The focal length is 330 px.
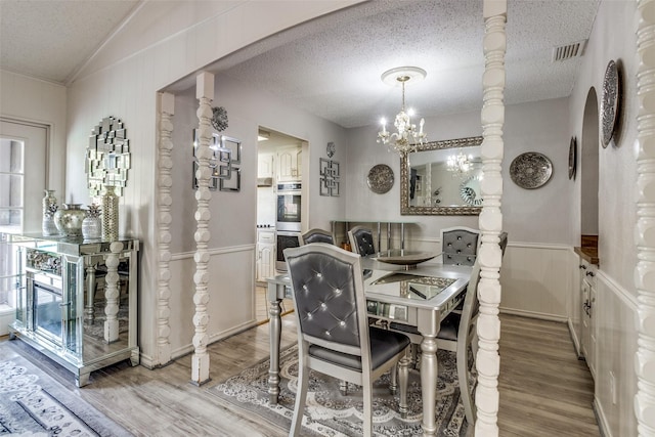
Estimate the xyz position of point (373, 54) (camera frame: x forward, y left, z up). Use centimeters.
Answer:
(275, -38, 138)

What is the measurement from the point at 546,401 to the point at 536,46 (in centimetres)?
263

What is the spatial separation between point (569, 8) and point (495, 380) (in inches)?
92.8

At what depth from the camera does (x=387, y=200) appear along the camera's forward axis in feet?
16.0

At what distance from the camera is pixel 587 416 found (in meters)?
2.00

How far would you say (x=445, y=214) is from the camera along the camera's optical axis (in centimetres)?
438

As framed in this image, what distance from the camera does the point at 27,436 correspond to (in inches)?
70.4

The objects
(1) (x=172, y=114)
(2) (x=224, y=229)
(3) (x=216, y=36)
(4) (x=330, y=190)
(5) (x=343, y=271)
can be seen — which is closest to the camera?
(5) (x=343, y=271)

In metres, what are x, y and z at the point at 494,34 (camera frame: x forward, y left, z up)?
(1.30, -0.67, 0.74)

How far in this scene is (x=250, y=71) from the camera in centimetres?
311

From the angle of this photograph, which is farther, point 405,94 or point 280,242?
point 280,242

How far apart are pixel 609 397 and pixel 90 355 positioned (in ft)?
10.7

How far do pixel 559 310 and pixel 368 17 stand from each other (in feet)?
12.2

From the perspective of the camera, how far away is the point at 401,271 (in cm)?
246

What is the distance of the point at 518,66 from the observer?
2969 millimetres

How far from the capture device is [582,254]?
2.25 metres

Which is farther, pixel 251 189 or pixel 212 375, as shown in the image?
pixel 251 189

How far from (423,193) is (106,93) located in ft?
12.5

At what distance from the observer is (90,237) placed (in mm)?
2619

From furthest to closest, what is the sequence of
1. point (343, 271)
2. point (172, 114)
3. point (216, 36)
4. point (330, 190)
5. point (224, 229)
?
point (330, 190) > point (224, 229) > point (172, 114) > point (216, 36) > point (343, 271)

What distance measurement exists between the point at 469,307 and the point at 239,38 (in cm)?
214

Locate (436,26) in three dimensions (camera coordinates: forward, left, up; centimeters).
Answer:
(234, -78, 138)

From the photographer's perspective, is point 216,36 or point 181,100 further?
point 181,100
